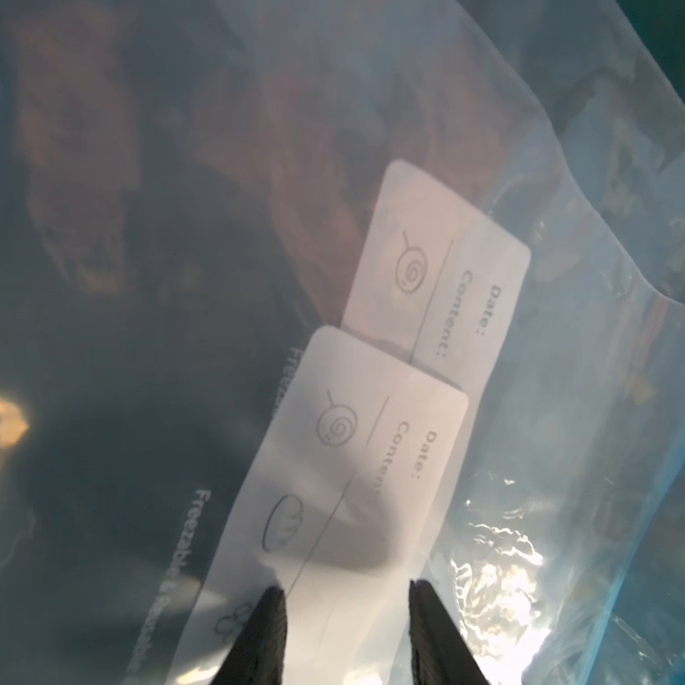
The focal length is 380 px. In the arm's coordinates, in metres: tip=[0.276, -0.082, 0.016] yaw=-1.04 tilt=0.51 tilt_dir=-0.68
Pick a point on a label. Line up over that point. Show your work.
Label: at (333, 503)
Spot straight below the gripper: (339, 575)
Gap right in the image ≈ -0.002 m
Gap up in the image ≈ 0.021 m
Image right, in the arm's axes = (cos(yaw), sin(yaw)) = (cos(-1.04), sin(-1.04)) = (0.506, -0.862)
Image up, in the arm's axes = (-sin(yaw), cos(yaw)) = (0.862, 0.506)
Move = gap right × image right + gap up × image up = -0.002 × (0.506, -0.862) + 0.021 × (0.862, 0.506) = (0.017, 0.012) m
Goal = tip + move = (0.276, -0.082) + (0.017, 0.012) = (0.293, -0.070) m
Length of the move = √(0.017² + 0.012²) = 0.021 m
Lined up before moving (within 0.02 m)? 0.021 ≥ 0.02, so no
